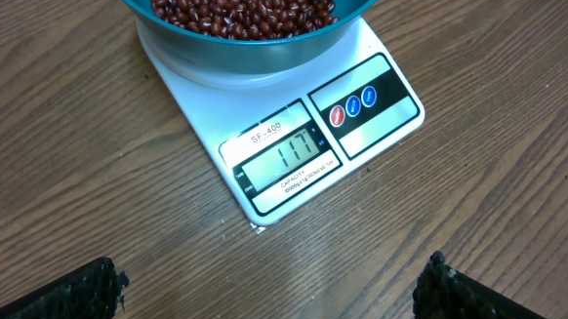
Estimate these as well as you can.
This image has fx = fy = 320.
Q1. Distance from camera: which is greater, the surface at column 487, row 62 or the surface at column 81, row 192?
A1. surface at column 487, row 62

Q2. How far into the scene is the surface at column 89, row 139, counting from the camera in centimetres?
A2. 22.5

Q3. From the camera, how far is the surface at column 150, row 203 in centimetres?
A3. 21.8

Q4. Could you estimate how far the surface at column 20, row 140 is from the camera in centimetres?
A4. 22.0

Q5. How far off is the surface at column 542, row 210 from whoever took this picture in centimetres?
A5. 24.5

Q6. Tell me the distance from the camera to the surface at column 391, row 259. Measure in centimetres.
A6. 22.5

